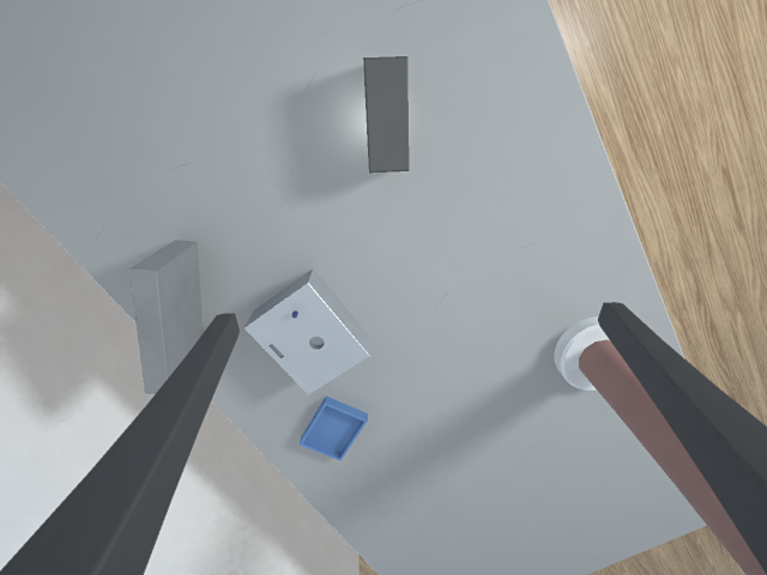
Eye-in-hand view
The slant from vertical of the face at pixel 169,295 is 0 degrees.
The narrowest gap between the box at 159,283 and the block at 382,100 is 7.5 inches.
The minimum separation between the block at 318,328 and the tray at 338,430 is 1.4 inches.
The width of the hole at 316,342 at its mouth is 0.6 inches.
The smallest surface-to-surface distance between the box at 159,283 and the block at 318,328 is 2.2 inches.
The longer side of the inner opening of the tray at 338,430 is 2.6 inches.
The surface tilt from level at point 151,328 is 0 degrees.
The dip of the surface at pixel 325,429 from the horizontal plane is 0 degrees.
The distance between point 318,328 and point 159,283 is 5.8 inches.
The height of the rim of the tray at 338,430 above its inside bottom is 0.4 inches.
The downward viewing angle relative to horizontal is 68 degrees.
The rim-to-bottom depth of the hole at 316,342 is 0.3 inches.
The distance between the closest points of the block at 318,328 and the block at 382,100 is 4.7 inches.
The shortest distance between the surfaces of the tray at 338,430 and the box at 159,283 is 6.0 inches.
